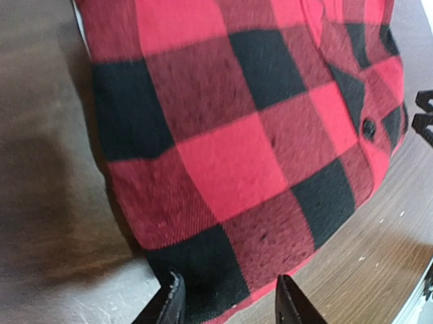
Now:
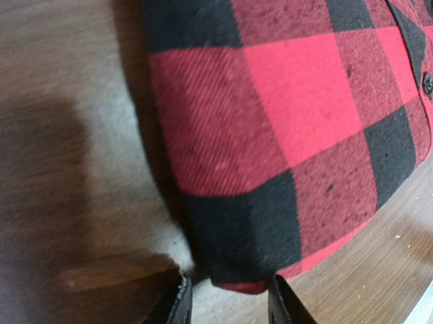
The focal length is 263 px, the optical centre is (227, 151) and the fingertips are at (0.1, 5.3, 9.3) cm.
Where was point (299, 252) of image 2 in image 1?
[245, 288]
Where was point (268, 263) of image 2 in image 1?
[220, 299]
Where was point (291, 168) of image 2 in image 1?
[220, 222]
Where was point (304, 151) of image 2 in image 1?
[231, 210]
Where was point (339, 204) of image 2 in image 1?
[275, 248]
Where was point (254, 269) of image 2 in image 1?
[210, 307]
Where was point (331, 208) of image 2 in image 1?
[267, 252]
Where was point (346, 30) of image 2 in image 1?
[271, 105]
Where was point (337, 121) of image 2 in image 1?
[261, 185]
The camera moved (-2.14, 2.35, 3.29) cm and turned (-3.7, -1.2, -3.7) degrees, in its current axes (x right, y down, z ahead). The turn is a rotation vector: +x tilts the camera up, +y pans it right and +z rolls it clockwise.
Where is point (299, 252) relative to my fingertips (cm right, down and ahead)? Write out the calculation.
In image 1: (245, 288)
Lens distortion: too large to triangulate
Depth ≈ 8.6 cm
Right of the camera ≈ 2.6 cm
Down from the camera ≈ 3.6 cm
From the fingertips = (right, down, depth) − fingertips = (2.6, 3.6, 8.6) − (0.1, 5.3, 9.3) = (2.5, -1.7, -0.7) cm
Is that point where the fingertips would close? no
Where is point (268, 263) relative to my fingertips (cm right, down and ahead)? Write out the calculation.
In image 1: (220, 299)
Lens distortion: too large to triangulate
Depth ≈ 8.2 cm
Right of the camera ≈ 1.4 cm
Down from the camera ≈ 3.8 cm
From the fingertips = (right, down, depth) − fingertips = (1.4, 3.8, 8.2) − (0.1, 5.3, 9.3) = (1.3, -1.5, -1.1) cm
Is that point where the fingertips would close? no
